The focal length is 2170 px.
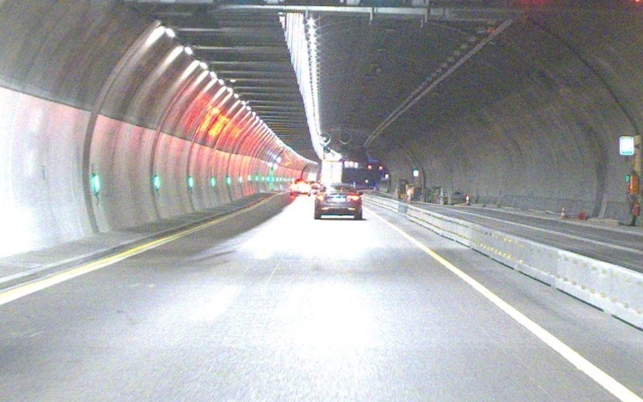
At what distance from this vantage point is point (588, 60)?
76629mm

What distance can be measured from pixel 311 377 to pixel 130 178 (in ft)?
144

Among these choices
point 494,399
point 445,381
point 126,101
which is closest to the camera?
point 494,399

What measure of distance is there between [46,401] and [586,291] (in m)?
15.4

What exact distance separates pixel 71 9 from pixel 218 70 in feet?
117

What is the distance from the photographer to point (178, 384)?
1590 centimetres

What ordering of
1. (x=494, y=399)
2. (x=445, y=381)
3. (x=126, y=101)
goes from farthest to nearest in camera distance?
(x=126, y=101) → (x=445, y=381) → (x=494, y=399)

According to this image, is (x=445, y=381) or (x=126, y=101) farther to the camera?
(x=126, y=101)

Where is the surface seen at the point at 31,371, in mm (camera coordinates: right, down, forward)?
(-2287, 1337, 17205)

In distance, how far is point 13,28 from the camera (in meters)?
35.6

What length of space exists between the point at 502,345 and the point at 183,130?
56.2m

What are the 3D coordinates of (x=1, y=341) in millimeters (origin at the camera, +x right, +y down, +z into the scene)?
(-2944, 1289, 20064)

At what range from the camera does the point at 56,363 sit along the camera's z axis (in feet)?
58.0

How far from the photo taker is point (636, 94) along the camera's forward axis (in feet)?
240

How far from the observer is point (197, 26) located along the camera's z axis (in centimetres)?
5662

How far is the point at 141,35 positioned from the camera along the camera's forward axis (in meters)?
50.7

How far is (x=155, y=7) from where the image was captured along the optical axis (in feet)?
160

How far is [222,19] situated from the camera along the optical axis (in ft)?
175

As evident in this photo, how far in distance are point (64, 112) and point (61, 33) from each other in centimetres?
503

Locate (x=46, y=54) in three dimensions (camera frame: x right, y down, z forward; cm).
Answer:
(-505, -267, 3997)

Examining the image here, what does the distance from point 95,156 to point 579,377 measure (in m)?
35.8

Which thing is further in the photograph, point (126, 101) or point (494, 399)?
point (126, 101)
